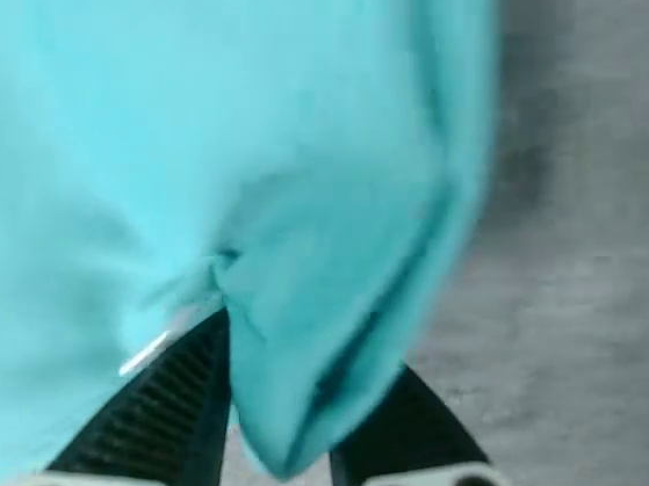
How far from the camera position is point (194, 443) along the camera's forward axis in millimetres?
89

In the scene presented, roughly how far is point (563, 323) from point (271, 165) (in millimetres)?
83

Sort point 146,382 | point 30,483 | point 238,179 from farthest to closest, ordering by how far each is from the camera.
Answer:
point 238,179
point 146,382
point 30,483

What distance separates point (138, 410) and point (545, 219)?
0.314ft

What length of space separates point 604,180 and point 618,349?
4.8 cm

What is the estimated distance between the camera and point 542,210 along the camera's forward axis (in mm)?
122

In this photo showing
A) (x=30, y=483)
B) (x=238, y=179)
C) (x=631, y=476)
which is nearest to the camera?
(x=30, y=483)

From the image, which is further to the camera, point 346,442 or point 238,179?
point 238,179

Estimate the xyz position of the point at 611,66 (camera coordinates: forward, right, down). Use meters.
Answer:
(0.109, 0.058, -0.036)

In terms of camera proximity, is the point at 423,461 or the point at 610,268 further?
the point at 610,268

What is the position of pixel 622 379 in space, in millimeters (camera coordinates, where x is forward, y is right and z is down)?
(143, 79, 36)

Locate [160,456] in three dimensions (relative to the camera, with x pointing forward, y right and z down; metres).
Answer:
(0.085, -0.027, 0.035)

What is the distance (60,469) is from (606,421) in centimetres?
13.8

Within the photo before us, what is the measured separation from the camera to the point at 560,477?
0.16 metres

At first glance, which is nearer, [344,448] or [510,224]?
[344,448]

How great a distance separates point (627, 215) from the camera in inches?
4.82

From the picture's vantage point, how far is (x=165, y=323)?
13.7 cm

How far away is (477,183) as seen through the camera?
0.12 meters

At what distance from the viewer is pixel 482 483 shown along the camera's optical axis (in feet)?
0.26

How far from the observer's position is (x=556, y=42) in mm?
107

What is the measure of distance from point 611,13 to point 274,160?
0.07 meters

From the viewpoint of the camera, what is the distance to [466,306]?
0.440 feet

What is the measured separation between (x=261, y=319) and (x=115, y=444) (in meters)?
0.05
